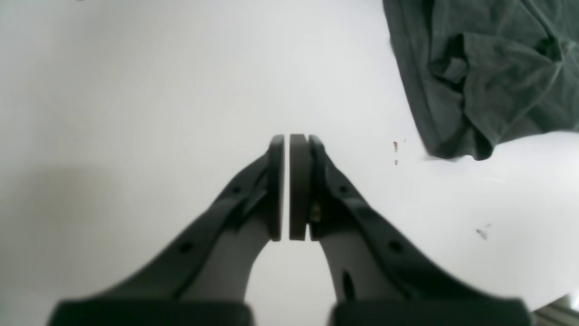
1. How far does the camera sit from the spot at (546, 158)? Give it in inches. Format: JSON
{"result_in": 9.9}
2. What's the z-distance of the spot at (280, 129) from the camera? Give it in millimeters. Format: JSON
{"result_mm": 236}
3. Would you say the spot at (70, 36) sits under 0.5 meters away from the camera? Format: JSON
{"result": true}
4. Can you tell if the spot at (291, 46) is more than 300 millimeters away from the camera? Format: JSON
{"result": false}
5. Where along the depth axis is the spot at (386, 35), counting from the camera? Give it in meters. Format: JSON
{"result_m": 0.248}
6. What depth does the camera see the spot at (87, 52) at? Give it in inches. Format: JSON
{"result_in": 9.1}
